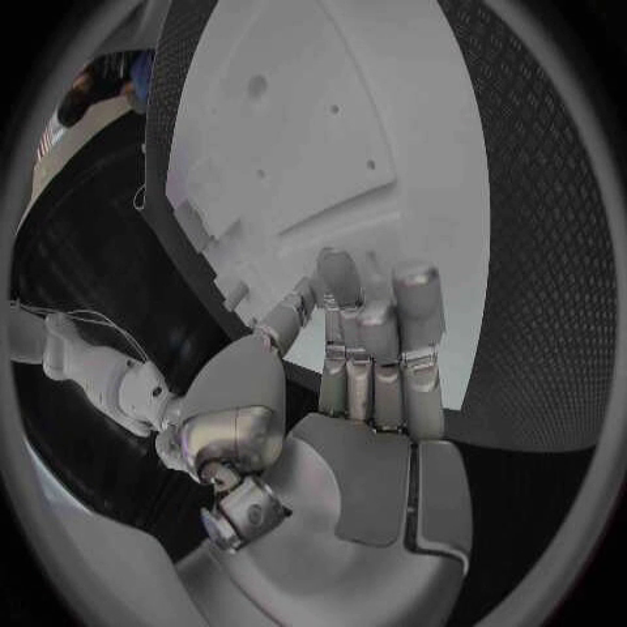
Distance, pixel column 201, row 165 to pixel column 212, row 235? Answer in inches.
Approximately 3.4 inches

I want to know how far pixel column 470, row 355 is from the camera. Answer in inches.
Approximately 4.7 inches

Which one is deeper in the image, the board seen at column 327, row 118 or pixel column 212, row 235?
Pixel column 212, row 235

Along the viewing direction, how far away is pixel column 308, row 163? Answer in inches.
Approximately 3.7 inches

